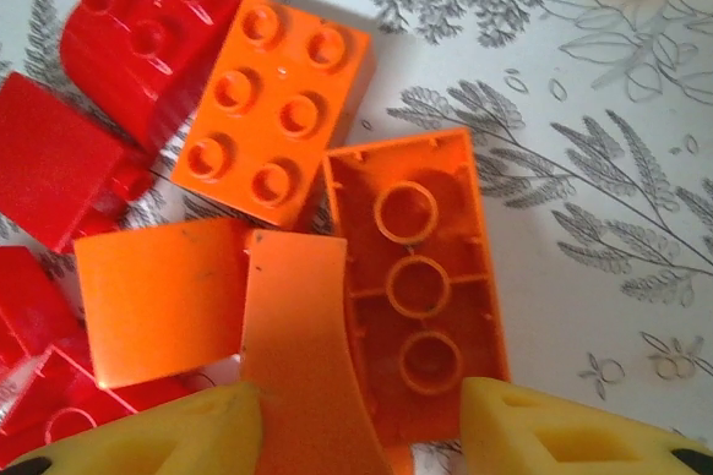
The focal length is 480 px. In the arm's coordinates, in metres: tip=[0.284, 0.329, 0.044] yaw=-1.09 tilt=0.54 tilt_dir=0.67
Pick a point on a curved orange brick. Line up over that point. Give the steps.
Curved orange brick: at (306, 380)
Going straight down, the gripper lands at: (358, 402)
Error right in the image ≈ -0.010 m
Error up in the image ≈ 0.005 m
Image right, in the arm's axes = (cos(yaw), sin(yaw)) = (cos(-1.09), sin(-1.09)) = (0.462, -0.887)
Image up, in the arm's axes = (-sin(yaw), cos(yaw)) = (0.887, 0.462)
Move = error right * image right + error up * image up = -0.010 * (0.462, -0.887) + 0.005 * (0.887, 0.462) = (0.000, 0.011) m
Goal = tip + move = (0.284, 0.329) + (0.000, 0.011) = (0.284, 0.340) m
Length of the move = sqrt(0.000^2 + 0.011^2) = 0.011 m
Lined up before moving (within 0.02 m)? 0.011 < 0.02, so yes
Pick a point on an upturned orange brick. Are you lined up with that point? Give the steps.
Upturned orange brick: at (417, 276)
Going straight down, the gripper lands at: (358, 402)
Error right in the image ≈ 0.012 m
Error up in the image ≈ 0.024 m
Image right, in the arm's axes = (cos(yaw), sin(yaw)) = (cos(-1.09), sin(-1.09)) = (0.462, -0.887)
Image up, in the arm's axes = (-sin(yaw), cos(yaw)) = (0.887, 0.462)
Move = error right * image right + error up * image up = 0.012 * (0.462, -0.887) + 0.024 * (0.887, 0.462) = (0.027, 0.000) m
Goal = tip + move = (0.284, 0.329) + (0.027, 0.000) = (0.311, 0.329) m
Length of the move = sqrt(0.027^2 + 0.000^2) = 0.027 m
Lined up (within 0.02 m)? 0.027 >= 0.02, so no
